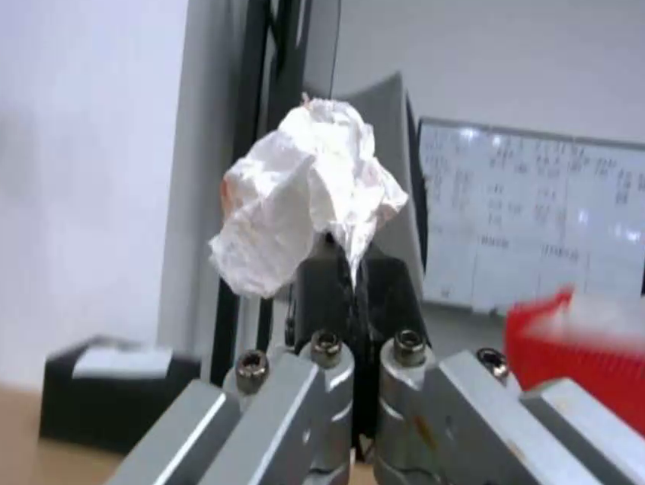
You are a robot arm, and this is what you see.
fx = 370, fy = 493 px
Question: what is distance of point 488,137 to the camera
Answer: Point 488,137 is at a depth of 262.4 cm.

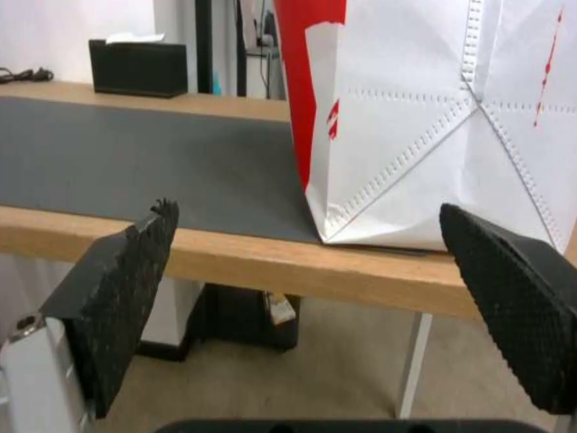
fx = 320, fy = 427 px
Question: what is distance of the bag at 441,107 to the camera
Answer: The bag at 441,107 is at a depth of 25.1 cm.

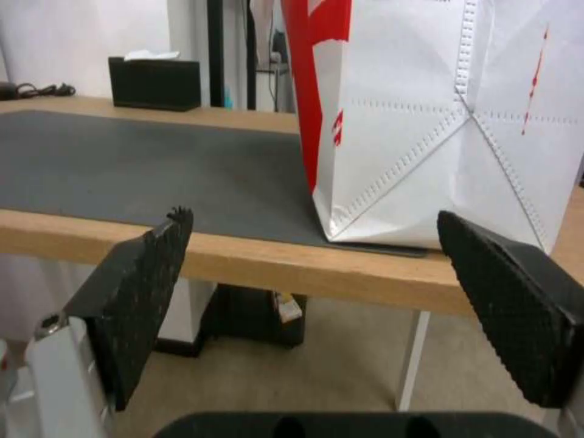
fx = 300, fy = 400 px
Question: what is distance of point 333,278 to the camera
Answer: Point 333,278 is at a depth of 27.3 cm.

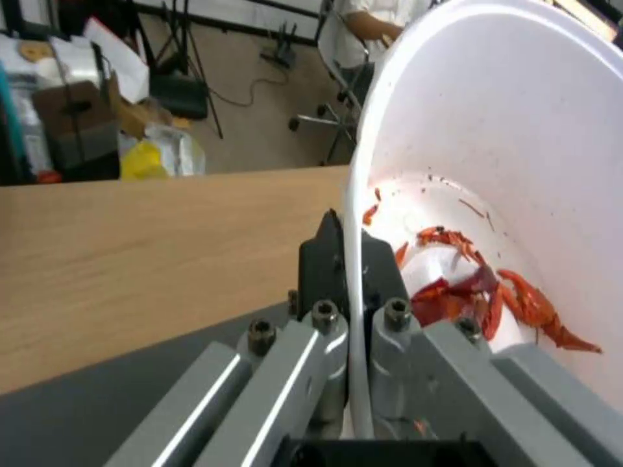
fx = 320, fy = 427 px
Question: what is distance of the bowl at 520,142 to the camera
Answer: The bowl at 520,142 is at a depth of 22.3 cm.

